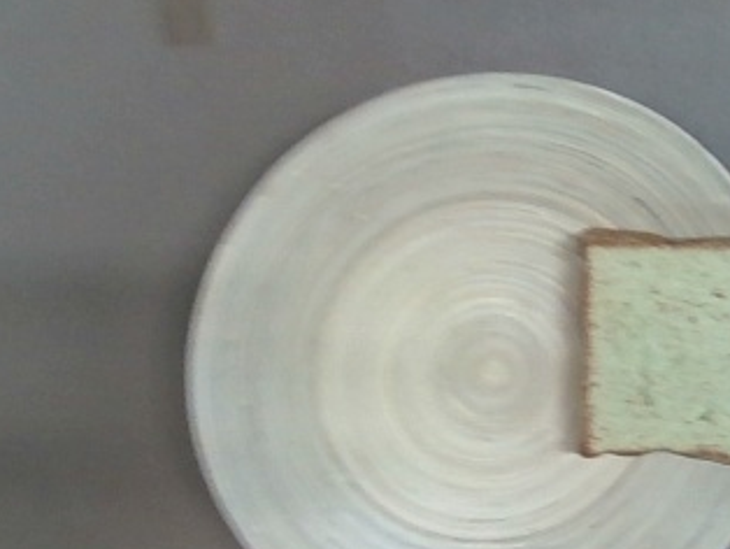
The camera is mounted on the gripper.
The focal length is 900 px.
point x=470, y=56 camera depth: 46.4 cm.
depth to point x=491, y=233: 45.6 cm.
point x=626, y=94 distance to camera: 46.4 cm.
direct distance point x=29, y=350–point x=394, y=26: 25.5 cm.
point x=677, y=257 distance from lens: 42.3 cm.
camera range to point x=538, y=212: 45.1 cm.
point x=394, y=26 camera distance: 46.2 cm.
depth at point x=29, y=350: 48.6 cm.
